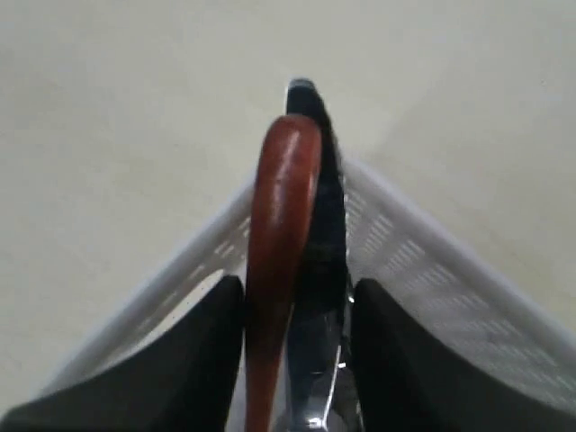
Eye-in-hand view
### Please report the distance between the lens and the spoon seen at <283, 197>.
9.9 centimetres

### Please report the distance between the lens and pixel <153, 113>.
21.5 centimetres

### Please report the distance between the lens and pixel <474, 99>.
20.8 centimetres

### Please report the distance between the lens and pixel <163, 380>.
6.7 centimetres

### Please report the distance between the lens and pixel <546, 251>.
19.0 centimetres

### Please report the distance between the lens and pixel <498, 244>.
19.2 centimetres

